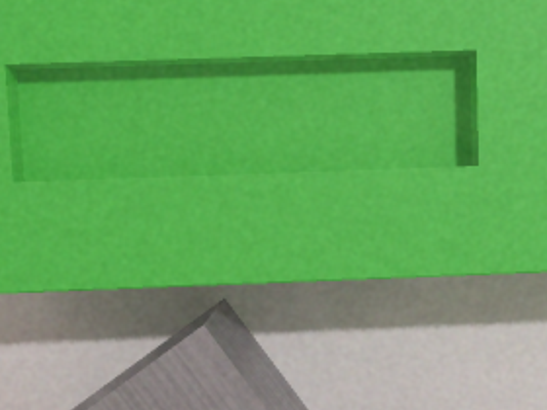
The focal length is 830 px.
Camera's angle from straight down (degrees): 2
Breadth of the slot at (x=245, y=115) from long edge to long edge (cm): 2.6
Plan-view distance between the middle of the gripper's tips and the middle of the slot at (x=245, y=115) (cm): 5.7
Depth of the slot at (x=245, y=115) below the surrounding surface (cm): 0.8
